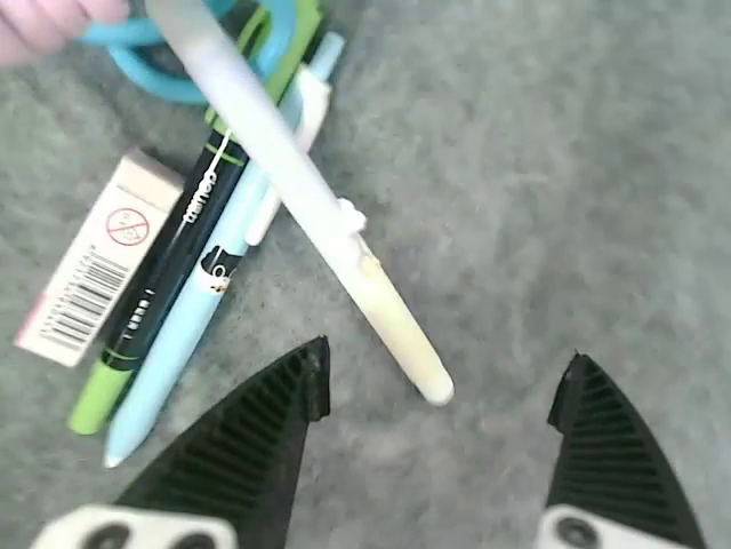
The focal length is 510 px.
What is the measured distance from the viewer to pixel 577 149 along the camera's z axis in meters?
0.16

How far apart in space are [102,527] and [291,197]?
0.274 ft

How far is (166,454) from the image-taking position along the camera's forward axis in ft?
0.29

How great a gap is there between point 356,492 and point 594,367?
10.8cm

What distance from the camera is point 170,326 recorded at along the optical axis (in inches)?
5.76

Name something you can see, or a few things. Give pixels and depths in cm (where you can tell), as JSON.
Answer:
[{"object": "pale blue pen", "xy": [200, 326], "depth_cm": 14.9}, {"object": "long white plastic pen", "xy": [298, 195], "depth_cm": 13.1}, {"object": "small white boxed eraser", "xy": [97, 257], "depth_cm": 13.0}, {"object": "green-and-black pen", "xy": [173, 287], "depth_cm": 14.4}, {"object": "looped blue cord", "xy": [150, 52]}]

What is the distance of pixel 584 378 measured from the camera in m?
0.11

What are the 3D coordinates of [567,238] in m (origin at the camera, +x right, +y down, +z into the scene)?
(0.063, -0.012, 0.171)

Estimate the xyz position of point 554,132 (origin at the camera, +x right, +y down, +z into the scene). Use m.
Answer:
(0.054, -0.044, 0.159)

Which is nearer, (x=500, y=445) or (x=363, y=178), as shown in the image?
(x=363, y=178)

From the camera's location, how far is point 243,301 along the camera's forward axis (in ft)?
0.52

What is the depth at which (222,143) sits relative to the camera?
0.13m

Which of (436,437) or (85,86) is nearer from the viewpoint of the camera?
(85,86)

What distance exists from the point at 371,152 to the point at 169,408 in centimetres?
10.2

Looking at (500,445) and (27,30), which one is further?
(500,445)

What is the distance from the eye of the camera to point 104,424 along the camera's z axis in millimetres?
161

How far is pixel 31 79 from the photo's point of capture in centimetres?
12.9

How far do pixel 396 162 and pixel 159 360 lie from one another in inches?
3.53
